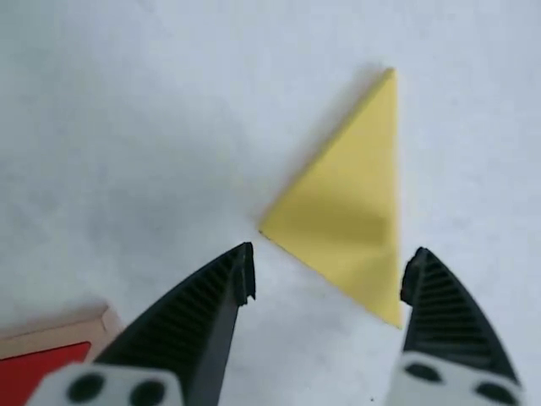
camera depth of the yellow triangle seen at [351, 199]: 14.0cm.
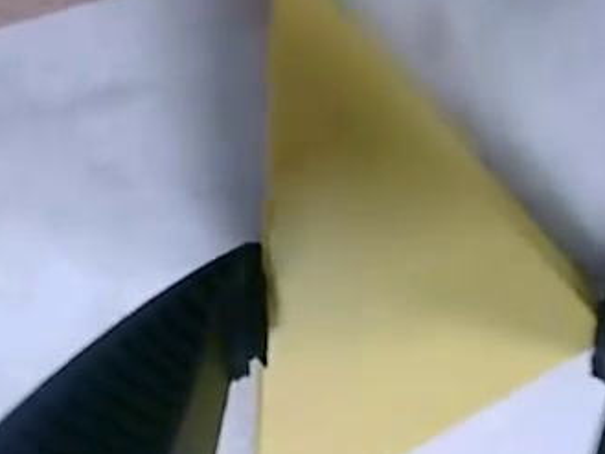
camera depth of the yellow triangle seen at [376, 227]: 12.7cm.
